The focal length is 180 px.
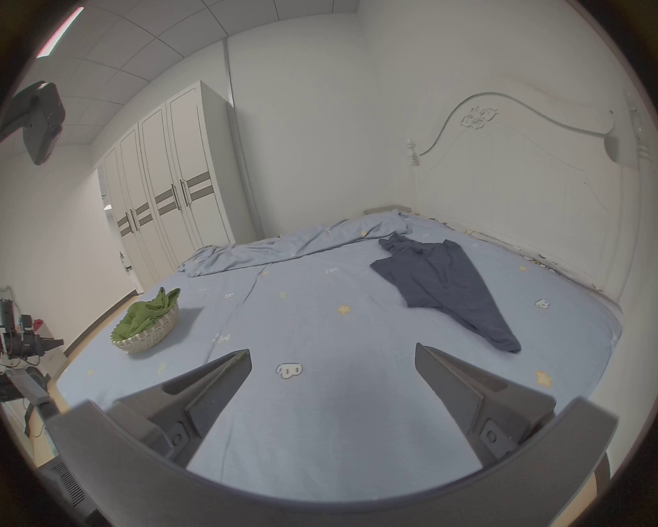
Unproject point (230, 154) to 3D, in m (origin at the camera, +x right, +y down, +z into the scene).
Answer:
(-0.961, -1.066, 1.432)

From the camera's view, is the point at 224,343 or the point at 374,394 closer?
the point at 374,394

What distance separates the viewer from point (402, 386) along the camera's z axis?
0.23 metres

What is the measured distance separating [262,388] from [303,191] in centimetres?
178.8

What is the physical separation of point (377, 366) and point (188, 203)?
1.77 m

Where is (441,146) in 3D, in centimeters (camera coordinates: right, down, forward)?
(64.7, -66.4, 78.3)

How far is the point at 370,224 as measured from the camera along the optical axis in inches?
37.50

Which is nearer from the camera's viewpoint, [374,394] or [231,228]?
[374,394]

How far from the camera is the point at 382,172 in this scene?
1.71m

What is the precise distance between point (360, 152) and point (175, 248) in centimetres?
209.8

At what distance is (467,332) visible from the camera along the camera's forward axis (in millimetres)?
284

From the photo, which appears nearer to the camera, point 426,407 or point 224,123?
point 426,407

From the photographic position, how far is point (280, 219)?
1.86 m

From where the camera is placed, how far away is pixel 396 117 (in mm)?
1173

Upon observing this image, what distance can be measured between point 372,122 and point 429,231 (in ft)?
4.66

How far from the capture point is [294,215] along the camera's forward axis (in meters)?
1.86

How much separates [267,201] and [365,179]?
3.492 feet

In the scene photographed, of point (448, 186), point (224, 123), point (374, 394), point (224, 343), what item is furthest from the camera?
point (224, 123)

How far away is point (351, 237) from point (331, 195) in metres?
1.05

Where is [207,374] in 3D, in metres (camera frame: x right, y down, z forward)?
(-0.050, 0.046, 0.057)

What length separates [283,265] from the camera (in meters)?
0.80

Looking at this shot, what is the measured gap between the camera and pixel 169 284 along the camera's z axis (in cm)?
87.9

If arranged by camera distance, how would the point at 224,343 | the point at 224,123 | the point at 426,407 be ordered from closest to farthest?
the point at 426,407
the point at 224,343
the point at 224,123
